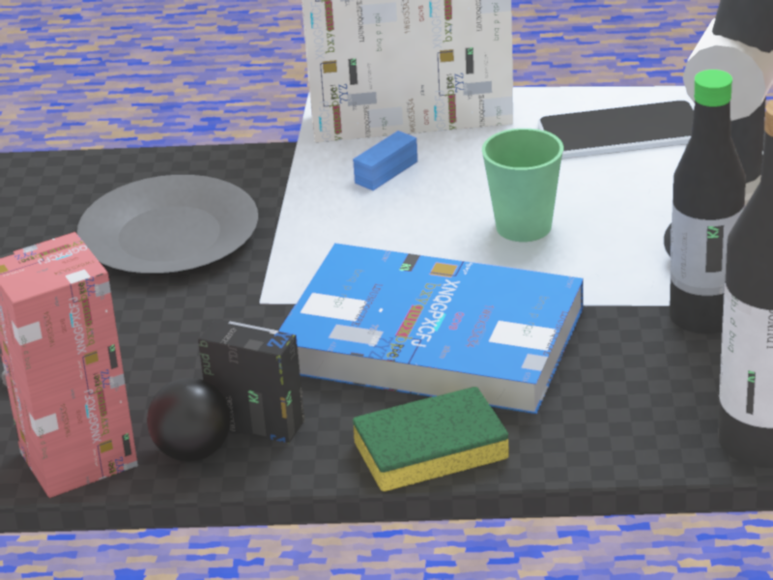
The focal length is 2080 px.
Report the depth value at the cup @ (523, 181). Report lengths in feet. ~6.1 feet
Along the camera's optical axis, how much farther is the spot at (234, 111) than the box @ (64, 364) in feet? ~7.0 feet
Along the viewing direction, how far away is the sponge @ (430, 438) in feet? ~5.4 feet
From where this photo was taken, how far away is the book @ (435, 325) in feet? ~5.8 feet
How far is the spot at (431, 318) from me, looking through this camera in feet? ~5.8 feet
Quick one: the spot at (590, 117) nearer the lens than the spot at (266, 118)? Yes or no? yes
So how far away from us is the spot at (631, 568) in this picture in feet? ~8.8 feet
